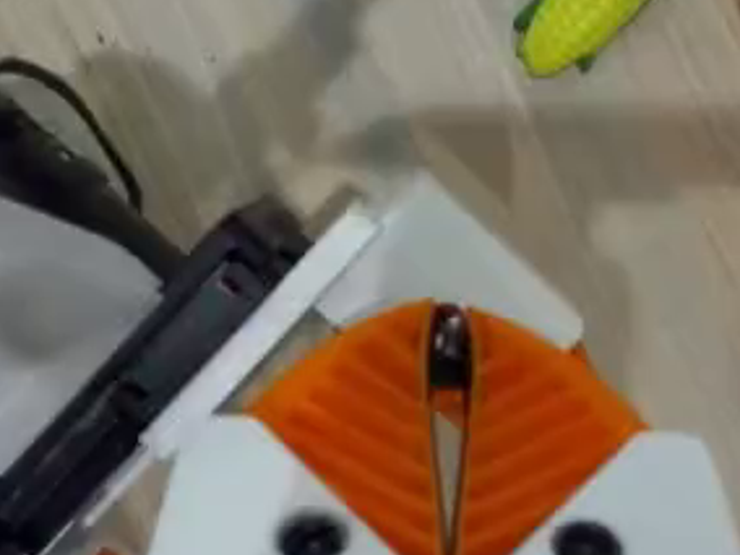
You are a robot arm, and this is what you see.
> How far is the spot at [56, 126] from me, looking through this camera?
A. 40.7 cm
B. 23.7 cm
A.
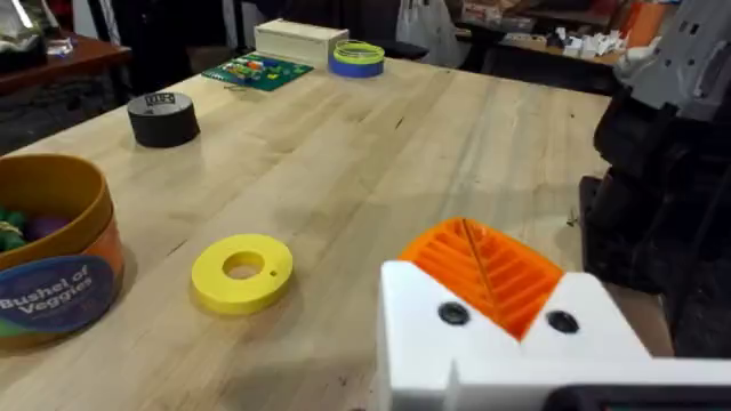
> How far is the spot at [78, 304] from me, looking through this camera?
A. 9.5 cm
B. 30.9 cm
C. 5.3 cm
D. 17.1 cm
B.
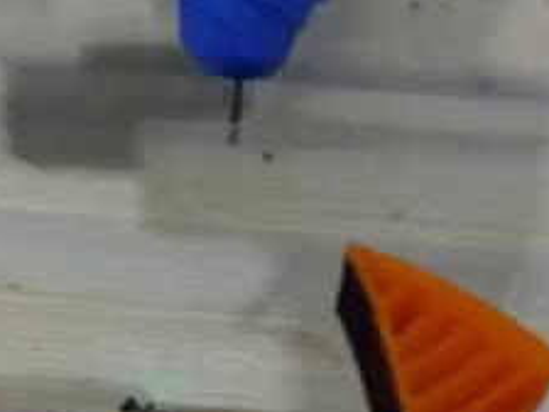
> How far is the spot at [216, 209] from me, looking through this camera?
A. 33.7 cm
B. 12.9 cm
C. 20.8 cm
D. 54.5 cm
A.
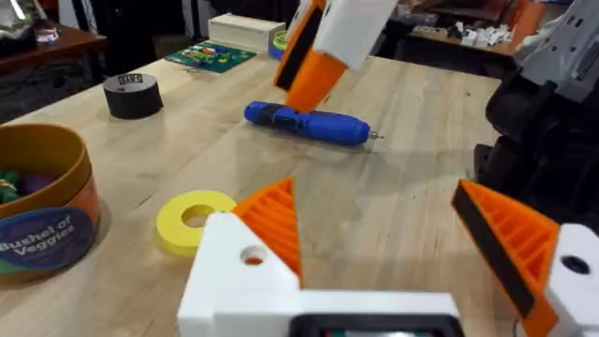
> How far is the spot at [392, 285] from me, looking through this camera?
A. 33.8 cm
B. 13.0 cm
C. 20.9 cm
A.
